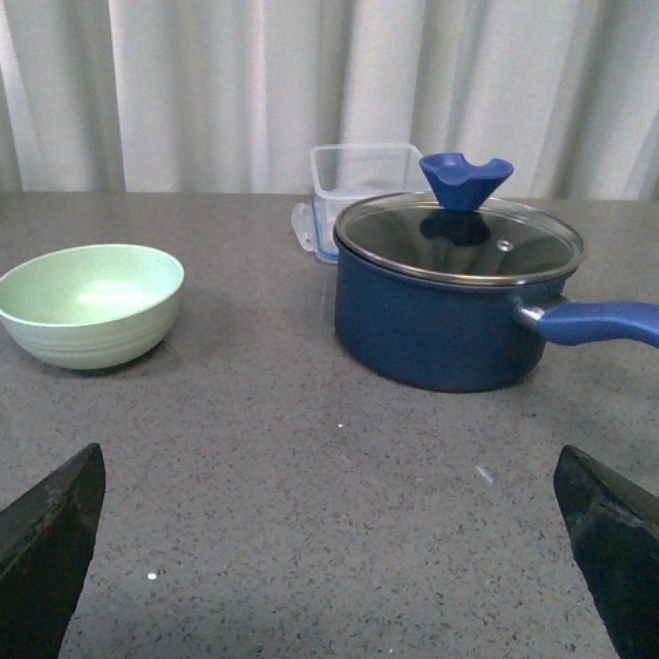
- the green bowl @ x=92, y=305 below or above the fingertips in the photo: Above.
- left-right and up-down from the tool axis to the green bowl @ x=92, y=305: Left 15.9 cm, down 13.3 cm.
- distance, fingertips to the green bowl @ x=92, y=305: 38.5 cm.
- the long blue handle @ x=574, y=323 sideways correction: Right 15.6 cm.
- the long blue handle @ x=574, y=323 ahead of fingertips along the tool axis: 18.7 cm.
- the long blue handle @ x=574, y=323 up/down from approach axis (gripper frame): Down 7.4 cm.
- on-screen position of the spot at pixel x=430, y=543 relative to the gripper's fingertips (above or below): Below.
